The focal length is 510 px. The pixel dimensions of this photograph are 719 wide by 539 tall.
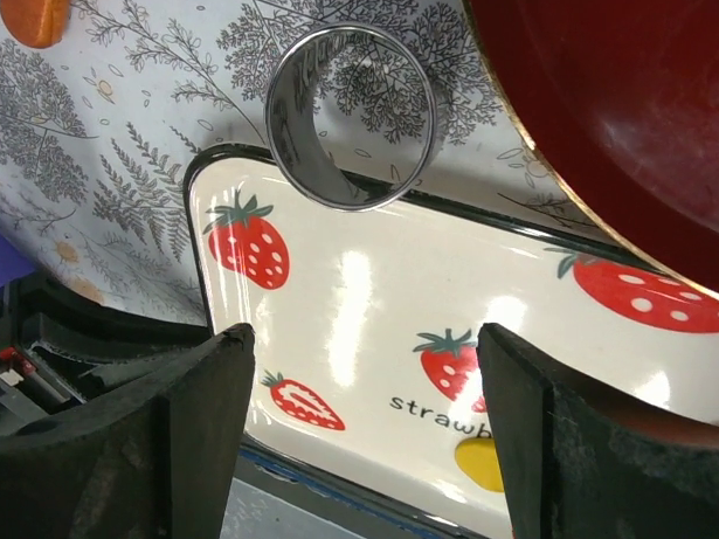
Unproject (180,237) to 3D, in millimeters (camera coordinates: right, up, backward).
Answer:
(-108, 19, -307)

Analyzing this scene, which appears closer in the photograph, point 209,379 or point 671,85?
point 209,379

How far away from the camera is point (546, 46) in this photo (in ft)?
0.534

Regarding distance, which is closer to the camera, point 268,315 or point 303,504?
point 268,315

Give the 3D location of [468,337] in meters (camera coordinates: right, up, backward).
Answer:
(0.056, -0.035, -0.260)

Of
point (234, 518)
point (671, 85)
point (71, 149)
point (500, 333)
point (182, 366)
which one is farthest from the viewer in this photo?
point (234, 518)

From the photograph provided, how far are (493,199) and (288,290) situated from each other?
0.441 feet

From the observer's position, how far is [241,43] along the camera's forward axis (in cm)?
21.1

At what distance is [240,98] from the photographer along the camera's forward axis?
228mm

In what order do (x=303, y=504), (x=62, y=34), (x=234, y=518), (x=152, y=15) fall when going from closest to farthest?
1. (x=152, y=15)
2. (x=62, y=34)
3. (x=303, y=504)
4. (x=234, y=518)

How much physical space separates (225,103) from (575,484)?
0.695 ft

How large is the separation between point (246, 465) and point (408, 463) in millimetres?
187

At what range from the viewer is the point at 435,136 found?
0.606 ft

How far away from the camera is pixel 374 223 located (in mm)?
238

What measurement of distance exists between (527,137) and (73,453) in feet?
0.482

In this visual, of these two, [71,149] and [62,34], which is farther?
[71,149]

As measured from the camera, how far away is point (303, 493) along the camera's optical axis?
1.513 ft

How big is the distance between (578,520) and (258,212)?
0.706 ft

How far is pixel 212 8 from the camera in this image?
0.676ft

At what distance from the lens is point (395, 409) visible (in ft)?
1.062

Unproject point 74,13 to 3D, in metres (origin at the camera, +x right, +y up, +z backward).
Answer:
(-0.132, 0.118, -0.234)

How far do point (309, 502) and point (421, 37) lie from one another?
42.0 cm

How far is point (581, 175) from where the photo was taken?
0.550 ft
